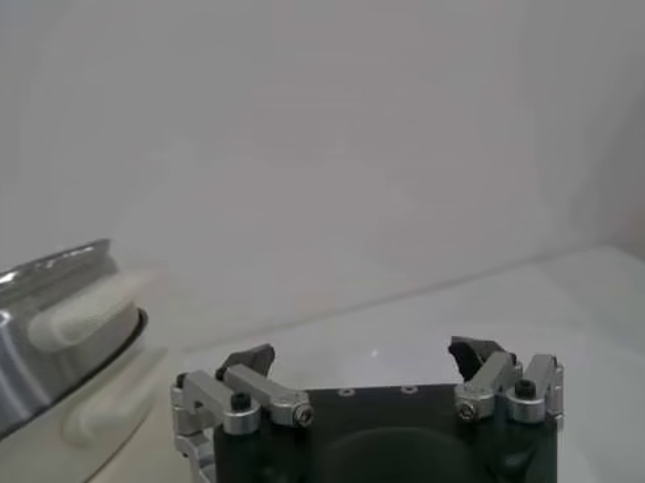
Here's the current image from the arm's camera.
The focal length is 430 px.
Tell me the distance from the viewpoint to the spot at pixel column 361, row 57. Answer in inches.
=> 20.9 inches.
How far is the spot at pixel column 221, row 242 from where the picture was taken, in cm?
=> 63.4 centimeters.
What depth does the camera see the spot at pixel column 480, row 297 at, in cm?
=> 54.2 centimeters.
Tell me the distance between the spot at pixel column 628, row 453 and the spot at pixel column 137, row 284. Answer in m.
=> 0.348 meters.
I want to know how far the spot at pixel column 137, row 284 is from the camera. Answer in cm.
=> 32.0 centimeters.
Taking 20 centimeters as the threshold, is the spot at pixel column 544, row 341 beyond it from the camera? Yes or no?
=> Yes.
